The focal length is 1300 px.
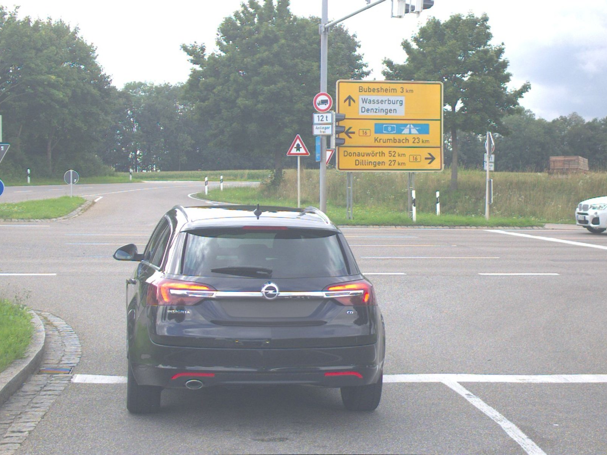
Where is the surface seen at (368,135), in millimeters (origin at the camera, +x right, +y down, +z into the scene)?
(2017, -2846, 40289)

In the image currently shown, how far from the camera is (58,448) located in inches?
312

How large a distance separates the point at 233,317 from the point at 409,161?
106 ft

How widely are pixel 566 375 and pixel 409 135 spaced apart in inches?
1147

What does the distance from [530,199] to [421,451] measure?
47.8 metres

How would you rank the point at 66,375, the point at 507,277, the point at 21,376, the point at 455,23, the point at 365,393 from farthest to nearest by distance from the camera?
the point at 455,23 > the point at 507,277 > the point at 66,375 > the point at 21,376 > the point at 365,393

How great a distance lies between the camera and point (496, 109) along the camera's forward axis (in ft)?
185

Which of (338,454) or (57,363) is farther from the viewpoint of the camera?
(57,363)

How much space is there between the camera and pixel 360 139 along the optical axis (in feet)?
132

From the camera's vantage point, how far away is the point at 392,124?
40.4m

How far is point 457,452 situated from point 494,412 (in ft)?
5.12

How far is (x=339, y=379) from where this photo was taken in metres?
8.43

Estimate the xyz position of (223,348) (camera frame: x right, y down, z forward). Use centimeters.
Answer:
(-51, 77, 833)

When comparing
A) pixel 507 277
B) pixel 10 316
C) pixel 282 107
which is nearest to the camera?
pixel 10 316

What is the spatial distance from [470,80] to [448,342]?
43235 mm

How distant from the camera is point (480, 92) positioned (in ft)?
183

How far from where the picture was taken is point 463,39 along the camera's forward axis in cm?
5649

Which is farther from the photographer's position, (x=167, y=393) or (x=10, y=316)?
(x=10, y=316)

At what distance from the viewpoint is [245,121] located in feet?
226

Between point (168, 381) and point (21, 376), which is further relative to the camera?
point (21, 376)

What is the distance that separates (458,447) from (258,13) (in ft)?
209

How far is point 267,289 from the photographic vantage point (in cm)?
837

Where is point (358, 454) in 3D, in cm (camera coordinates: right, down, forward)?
(34, 141, 814)
